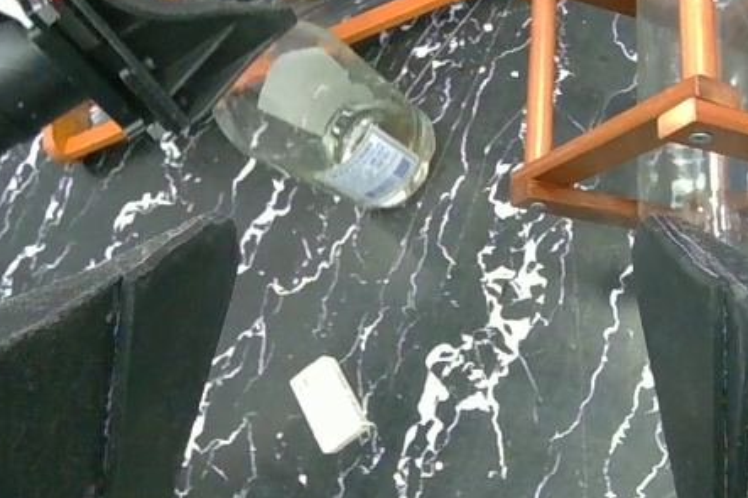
How far must the jaws travel forward to reach the level of the bottle at (311, 112)?
[a] 21.3 centimeters
[b] 13.2 centimeters
-> a
How far off is the rack at (694, 119) from the hand's fingertips?
[a] 12.1 centimeters
[b] 5.9 centimeters
-> a
Is the bottle at (311, 112) positioned to the left or right of the gripper in this frame?
[a] left
[b] right
-> a
